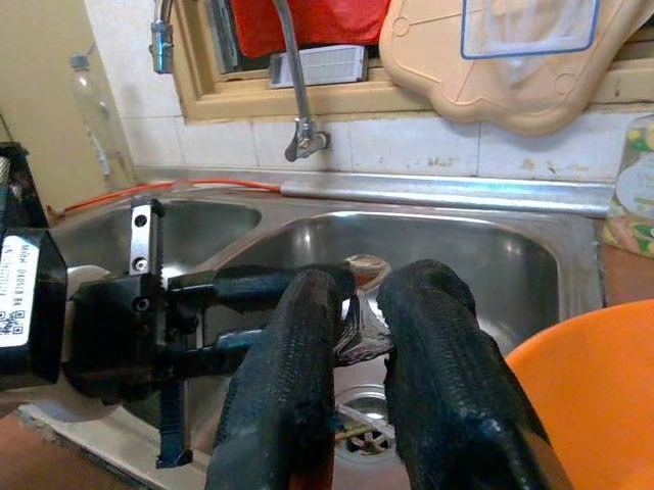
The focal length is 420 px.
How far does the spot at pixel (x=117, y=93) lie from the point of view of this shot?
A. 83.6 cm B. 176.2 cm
A.
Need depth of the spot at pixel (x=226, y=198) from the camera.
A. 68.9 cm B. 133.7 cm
A.
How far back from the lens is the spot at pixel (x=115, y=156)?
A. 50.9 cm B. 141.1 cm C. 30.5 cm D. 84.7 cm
D.
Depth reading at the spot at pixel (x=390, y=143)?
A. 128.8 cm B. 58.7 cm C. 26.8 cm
B.
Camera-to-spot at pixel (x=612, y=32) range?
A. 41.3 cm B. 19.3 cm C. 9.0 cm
A.
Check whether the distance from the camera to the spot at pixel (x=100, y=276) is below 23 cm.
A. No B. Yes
B.
